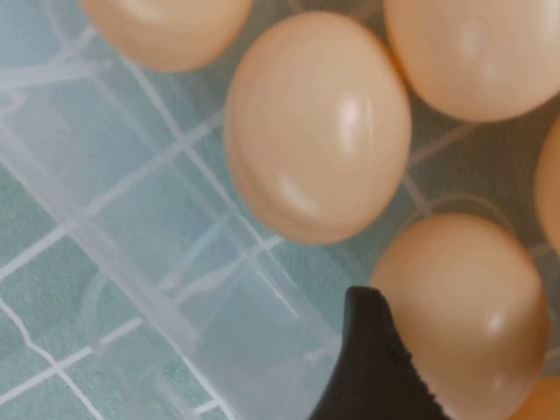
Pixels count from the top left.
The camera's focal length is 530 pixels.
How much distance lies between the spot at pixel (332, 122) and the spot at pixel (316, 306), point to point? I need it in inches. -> roughly 2.8 inches
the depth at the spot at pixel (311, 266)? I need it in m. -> roughly 0.156 metres
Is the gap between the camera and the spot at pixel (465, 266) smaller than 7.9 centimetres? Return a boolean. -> false
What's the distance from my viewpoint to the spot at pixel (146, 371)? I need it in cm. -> roughly 18.8 centimetres
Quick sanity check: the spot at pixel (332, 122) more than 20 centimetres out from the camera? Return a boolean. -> false
